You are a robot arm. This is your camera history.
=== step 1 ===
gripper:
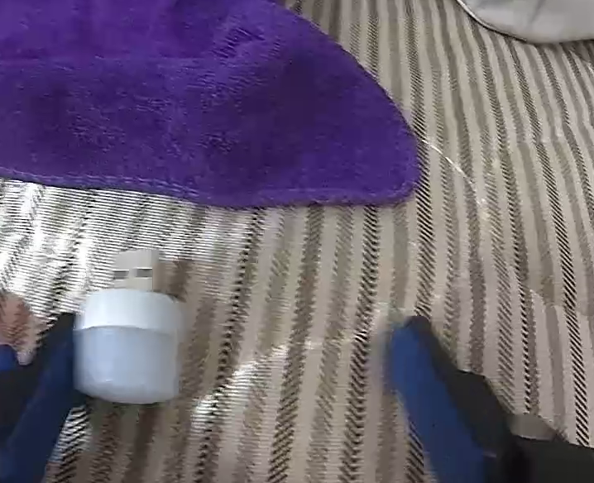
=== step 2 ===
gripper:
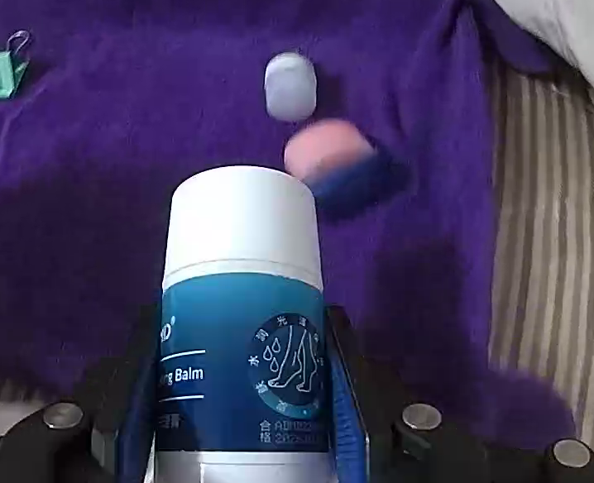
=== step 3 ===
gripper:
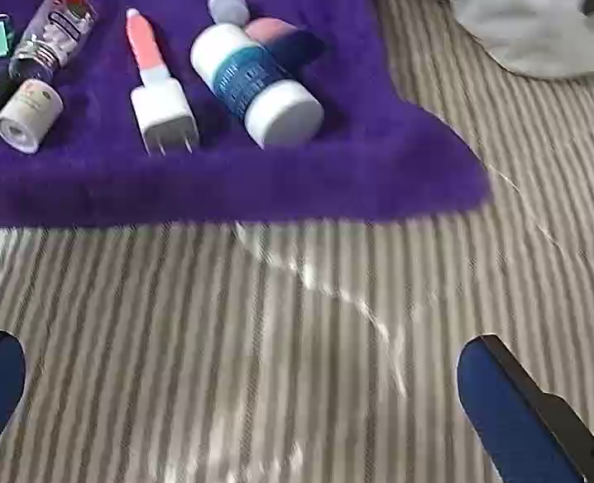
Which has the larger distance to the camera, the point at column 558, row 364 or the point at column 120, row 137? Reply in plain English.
I think the point at column 120, row 137.
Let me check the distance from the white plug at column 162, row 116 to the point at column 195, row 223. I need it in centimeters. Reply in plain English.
My estimate is 5.4 centimetres.
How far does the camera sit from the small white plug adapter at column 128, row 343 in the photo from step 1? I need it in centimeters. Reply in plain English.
Somewhere near 9.8 centimetres.
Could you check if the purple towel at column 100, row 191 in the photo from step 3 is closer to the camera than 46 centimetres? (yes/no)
Yes
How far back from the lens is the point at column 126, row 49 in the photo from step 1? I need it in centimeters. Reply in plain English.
I'd estimate 16.4 centimetres.
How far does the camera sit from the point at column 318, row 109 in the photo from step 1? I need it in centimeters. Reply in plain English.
Close to 13.0 centimetres.
